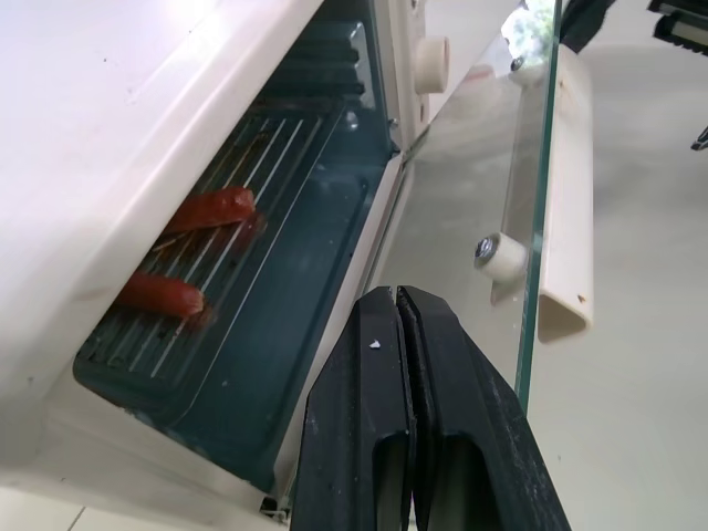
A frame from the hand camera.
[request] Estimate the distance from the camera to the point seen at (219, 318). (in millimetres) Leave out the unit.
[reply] 214
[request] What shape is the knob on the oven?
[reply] The knob is round, like a short cylinder.
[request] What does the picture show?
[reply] A black gripper is in front of a white toaster oven with its glass door open and two reddish sausage-like items inside.
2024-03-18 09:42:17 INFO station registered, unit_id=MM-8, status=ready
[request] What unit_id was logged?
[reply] The logged unit_id is MM-8.
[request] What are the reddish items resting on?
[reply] A metal wire rack
